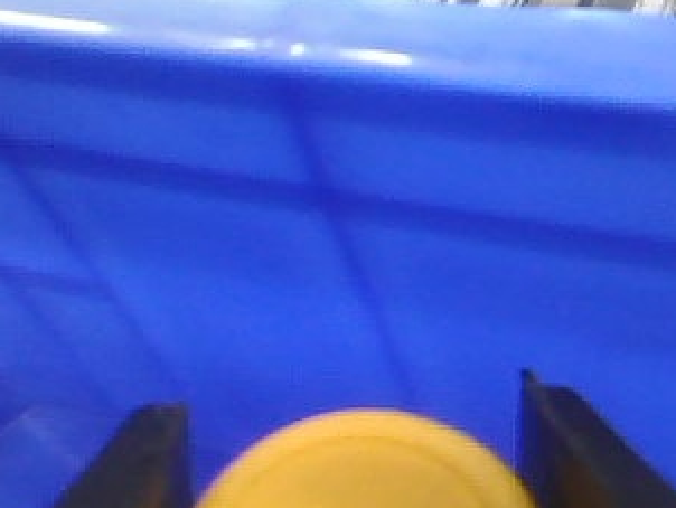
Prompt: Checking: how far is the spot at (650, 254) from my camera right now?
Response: The camera is 15.8 cm from the spot at (650, 254).

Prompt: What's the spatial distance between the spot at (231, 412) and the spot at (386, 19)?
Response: About 14.2 cm, straight-line.

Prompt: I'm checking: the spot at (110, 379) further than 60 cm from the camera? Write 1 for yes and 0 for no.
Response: 0

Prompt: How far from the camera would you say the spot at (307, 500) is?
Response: About 10.2 cm from the camera.

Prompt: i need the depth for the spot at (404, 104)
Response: 14.7 cm from the camera.

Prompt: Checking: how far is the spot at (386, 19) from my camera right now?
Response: Roughly 14.8 cm from the viewpoint.

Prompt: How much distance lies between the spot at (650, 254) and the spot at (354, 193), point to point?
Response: That's roughly 4.5 cm.

